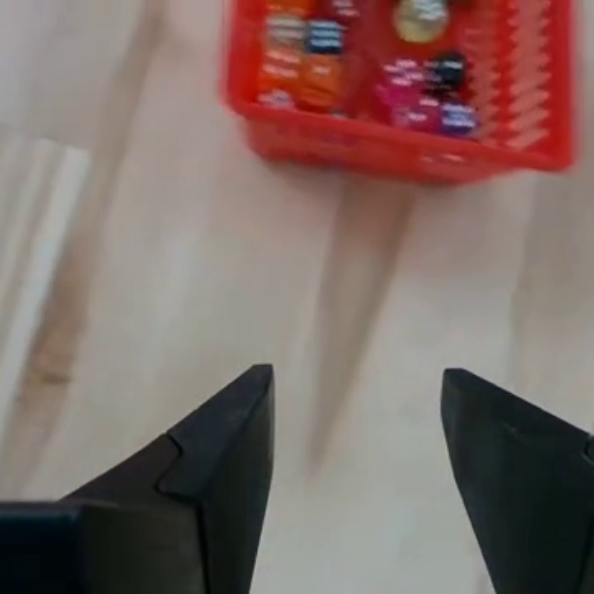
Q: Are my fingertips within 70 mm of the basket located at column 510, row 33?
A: No.
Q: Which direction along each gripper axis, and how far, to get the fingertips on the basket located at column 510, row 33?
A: Right by 68 mm, then up by 83 mm, then forward by 132 mm.
